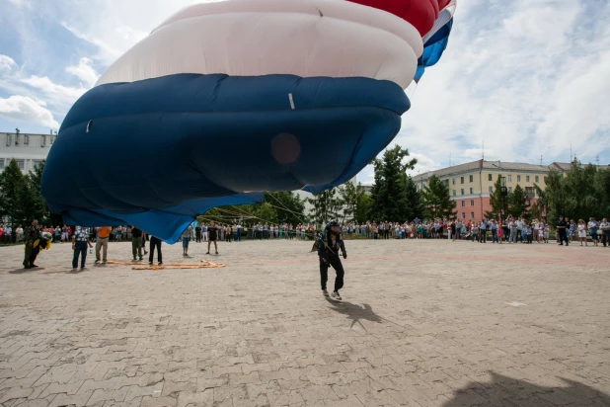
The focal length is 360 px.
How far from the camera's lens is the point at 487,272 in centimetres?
1146

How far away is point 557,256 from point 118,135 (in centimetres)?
1869

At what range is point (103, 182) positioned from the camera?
2951 millimetres

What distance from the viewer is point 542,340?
5.28 metres

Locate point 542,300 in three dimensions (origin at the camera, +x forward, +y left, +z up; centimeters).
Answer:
(755, -497, -204)

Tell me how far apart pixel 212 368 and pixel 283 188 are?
2.67 m

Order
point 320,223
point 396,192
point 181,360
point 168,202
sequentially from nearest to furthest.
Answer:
point 168,202, point 181,360, point 320,223, point 396,192

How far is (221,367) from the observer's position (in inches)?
176

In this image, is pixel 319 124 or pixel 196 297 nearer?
pixel 319 124

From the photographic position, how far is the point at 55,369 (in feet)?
14.4

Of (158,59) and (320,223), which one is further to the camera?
(320,223)

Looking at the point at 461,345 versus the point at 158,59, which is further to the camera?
the point at 461,345

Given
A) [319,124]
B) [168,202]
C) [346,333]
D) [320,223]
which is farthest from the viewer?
[320,223]

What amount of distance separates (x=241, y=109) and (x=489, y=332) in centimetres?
528

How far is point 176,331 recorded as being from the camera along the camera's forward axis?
5.83m

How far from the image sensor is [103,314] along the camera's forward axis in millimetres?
6789

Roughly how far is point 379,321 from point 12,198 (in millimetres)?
52958

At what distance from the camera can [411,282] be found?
988 cm

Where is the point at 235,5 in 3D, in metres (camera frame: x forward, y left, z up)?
(2.78, 0.54, 1.53)

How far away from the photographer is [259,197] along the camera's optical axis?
4312 millimetres

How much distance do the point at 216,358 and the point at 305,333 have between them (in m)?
1.49

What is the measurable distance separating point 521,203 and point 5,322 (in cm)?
6966

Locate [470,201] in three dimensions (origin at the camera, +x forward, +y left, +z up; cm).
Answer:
(7906, -3626, 54)
